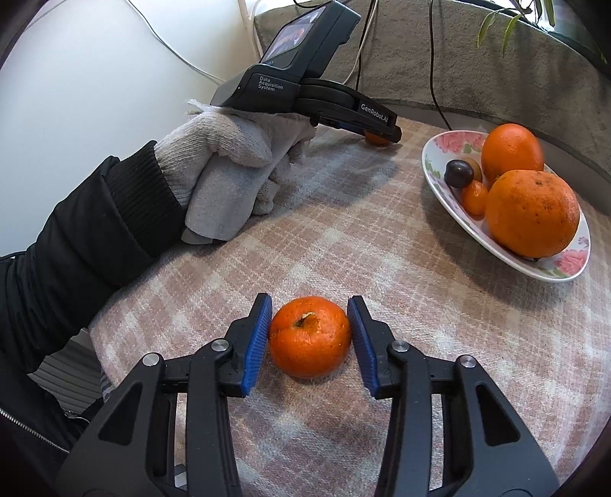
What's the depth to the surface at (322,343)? 9.2 cm
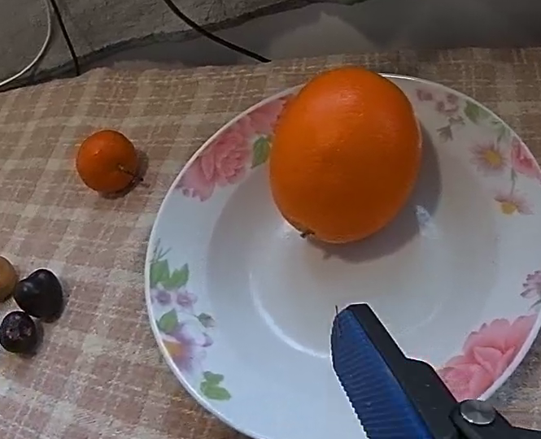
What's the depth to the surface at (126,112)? 33.8 cm
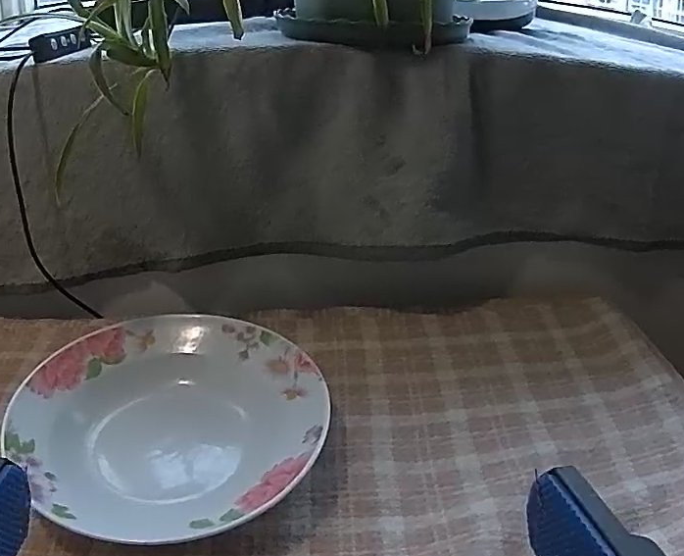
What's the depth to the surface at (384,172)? 41.0 cm
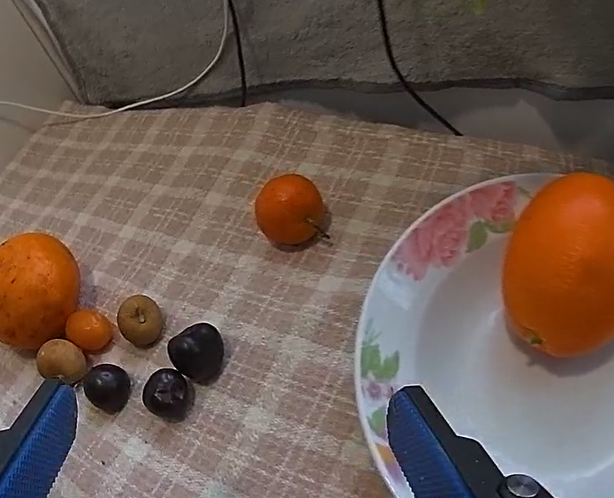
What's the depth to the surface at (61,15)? 34.6 cm
